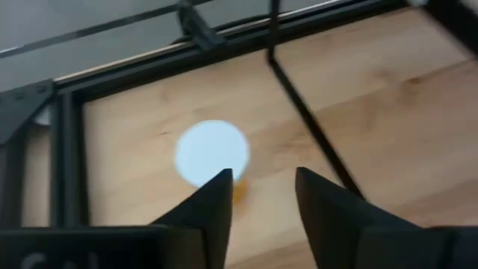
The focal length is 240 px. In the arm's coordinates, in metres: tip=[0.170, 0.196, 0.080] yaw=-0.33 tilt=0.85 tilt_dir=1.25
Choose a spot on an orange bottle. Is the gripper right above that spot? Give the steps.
Orange bottle: pixel (213, 152)
Where the gripper would land: (256, 217)
Gap right in the image ≈ -0.029 m
Gap up in the image ≈ 0.028 m
Image right, in the arm's axes = (cos(yaw), sin(yaw)) = (cos(-0.33), sin(-0.33)) = (0.946, -0.324)
Image up, in the arm's axes = (-sin(yaw), cos(yaw)) = (0.324, 0.946)
Move = gap right * image right + gap up * image up = -0.029 * (0.946, -0.324) + 0.028 * (0.324, 0.946) = (-0.018, 0.036) m
New position = tip + move = (0.170, 0.196) + (-0.018, 0.036) = (0.152, 0.232) m
Length of the move = sqrt((-0.018)^2 + 0.036^2) = 0.040 m
Lined up (within 0.02 m)? 0.040 >= 0.02, so no
